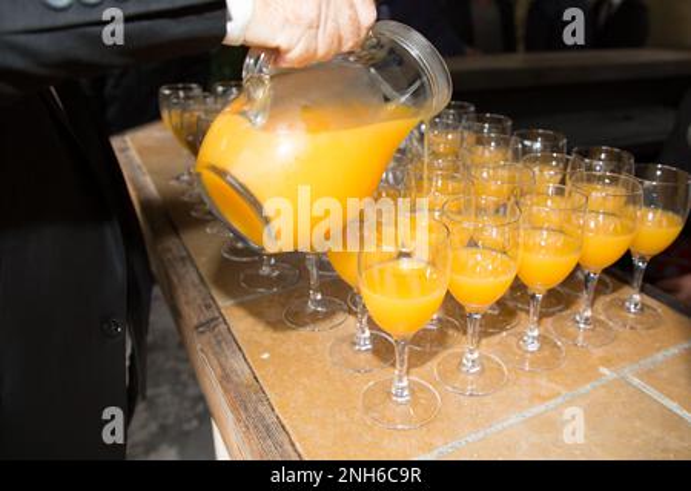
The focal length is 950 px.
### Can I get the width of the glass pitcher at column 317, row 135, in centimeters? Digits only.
13.1

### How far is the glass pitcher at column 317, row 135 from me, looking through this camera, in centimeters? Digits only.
68.4

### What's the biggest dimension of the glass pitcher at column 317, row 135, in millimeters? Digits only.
198

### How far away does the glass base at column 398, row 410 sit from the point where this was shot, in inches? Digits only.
27.8

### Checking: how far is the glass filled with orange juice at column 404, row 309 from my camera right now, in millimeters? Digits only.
695

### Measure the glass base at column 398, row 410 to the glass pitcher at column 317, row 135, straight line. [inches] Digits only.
8.3

